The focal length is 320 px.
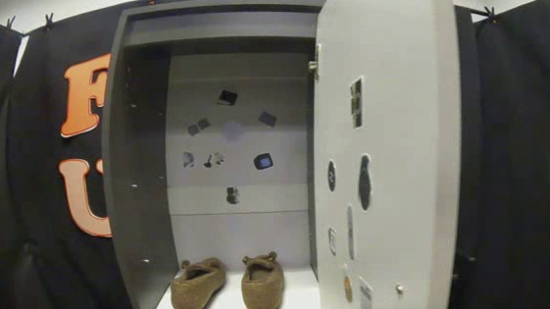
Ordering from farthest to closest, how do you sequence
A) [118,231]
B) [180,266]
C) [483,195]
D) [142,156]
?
[483,195] → [180,266] → [142,156] → [118,231]

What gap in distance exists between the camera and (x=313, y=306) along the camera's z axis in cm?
51.7

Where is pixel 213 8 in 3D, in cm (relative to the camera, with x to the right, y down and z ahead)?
(-11.7, -27.4, 47.6)

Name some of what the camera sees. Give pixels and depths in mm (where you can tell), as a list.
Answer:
- tall dark grey shoe cabinet (137,148): 575 mm
- single light grey cabinet door (386,169)

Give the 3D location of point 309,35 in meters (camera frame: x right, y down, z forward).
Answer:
(0.045, -0.225, 0.499)

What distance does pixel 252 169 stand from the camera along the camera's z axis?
2.470 ft

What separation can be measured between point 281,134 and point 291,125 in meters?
0.035

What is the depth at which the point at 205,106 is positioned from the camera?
0.756m

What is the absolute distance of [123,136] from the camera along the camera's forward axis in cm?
51.0

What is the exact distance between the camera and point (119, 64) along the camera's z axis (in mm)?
460

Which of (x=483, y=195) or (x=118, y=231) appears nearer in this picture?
(x=118, y=231)

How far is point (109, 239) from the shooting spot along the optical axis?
903 mm

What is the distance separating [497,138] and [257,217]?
0.806m

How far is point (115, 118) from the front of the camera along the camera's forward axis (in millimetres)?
476

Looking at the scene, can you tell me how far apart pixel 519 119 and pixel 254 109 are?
781 mm

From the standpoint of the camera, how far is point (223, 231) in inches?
29.23

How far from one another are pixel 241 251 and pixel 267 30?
0.557 m

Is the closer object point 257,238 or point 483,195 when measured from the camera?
point 257,238
